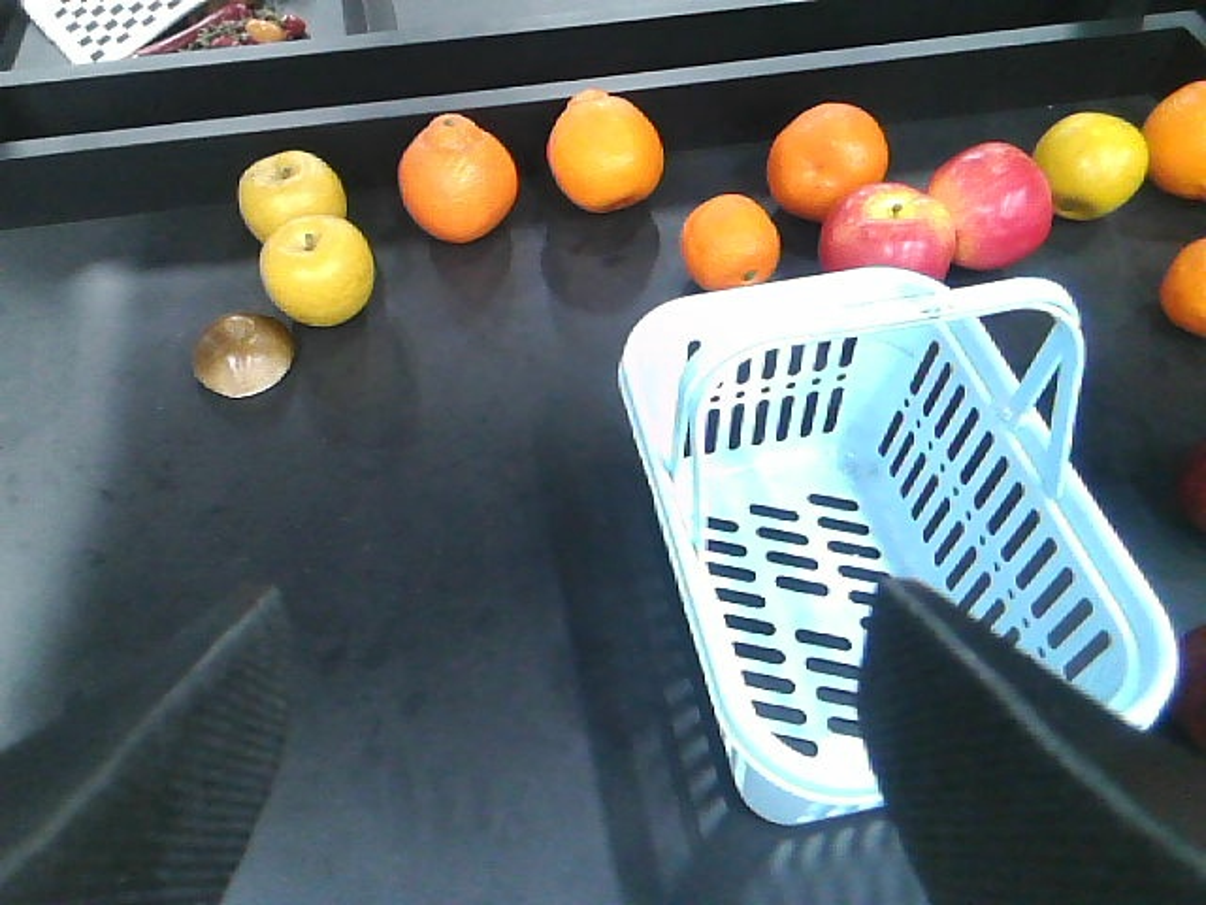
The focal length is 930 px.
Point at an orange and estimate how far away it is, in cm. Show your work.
Position in the image: (605, 149)
Opposite edges: (562, 112), (647, 197)
Size in pixels = √((647 − 562)² + (197 − 112)²) = 120 px
Physical size ≈ 9.5 cm
Distance from the camera = focal length × physical size / size in pixels = 930 × 9.5 / 120 = 73.6 cm
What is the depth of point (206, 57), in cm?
81.7
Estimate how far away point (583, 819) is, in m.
0.494
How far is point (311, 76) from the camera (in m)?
0.833
